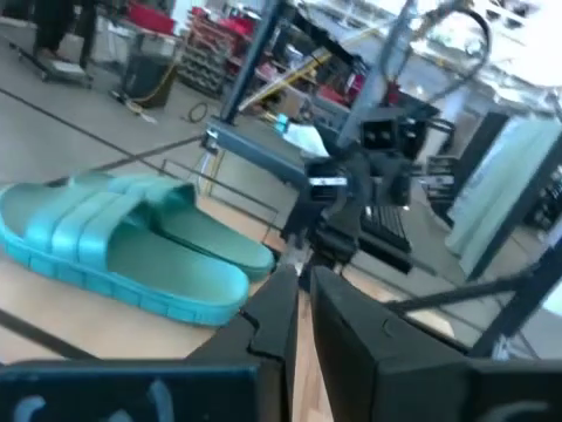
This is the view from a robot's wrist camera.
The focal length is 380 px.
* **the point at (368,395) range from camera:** 6.1 centimeters
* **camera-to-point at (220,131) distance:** 107.4 centimeters
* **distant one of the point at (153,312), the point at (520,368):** the point at (153,312)
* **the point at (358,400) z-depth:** 6.5 centimeters
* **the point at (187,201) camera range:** 49.9 centimeters
